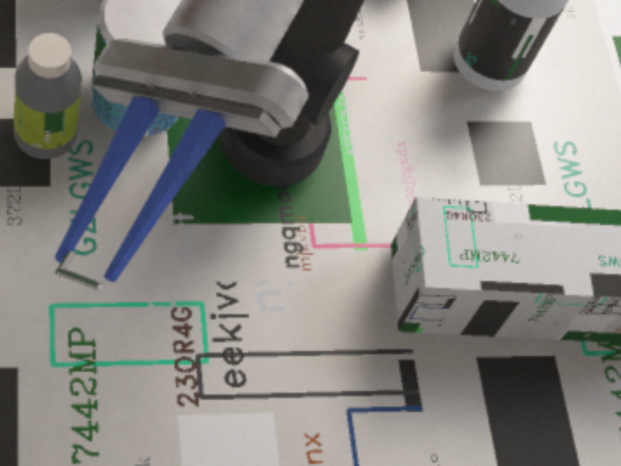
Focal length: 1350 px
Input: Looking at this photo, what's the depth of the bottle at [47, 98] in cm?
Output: 95.3
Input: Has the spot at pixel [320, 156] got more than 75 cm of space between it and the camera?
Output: yes
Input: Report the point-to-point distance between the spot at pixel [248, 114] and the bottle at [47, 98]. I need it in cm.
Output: 31.6
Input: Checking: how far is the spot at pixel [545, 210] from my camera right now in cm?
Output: 99.7
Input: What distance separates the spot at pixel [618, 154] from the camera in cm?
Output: 112.8
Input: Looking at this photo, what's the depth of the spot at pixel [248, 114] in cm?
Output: 68.0
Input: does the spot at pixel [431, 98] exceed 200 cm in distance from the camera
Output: no
